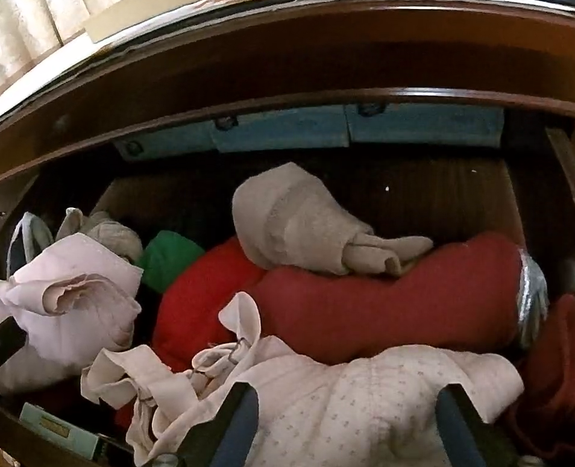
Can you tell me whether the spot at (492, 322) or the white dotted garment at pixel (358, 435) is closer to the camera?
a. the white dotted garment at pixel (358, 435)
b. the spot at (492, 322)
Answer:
a.
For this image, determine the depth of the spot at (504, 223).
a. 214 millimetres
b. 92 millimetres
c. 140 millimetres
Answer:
a.
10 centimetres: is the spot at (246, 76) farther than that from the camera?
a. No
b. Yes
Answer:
b.
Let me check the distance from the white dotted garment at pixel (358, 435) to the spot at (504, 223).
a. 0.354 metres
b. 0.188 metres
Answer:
b.
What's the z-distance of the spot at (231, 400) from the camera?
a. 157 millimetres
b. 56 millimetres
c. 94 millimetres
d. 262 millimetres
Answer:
c.
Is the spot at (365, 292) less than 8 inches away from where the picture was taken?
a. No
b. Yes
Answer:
b.
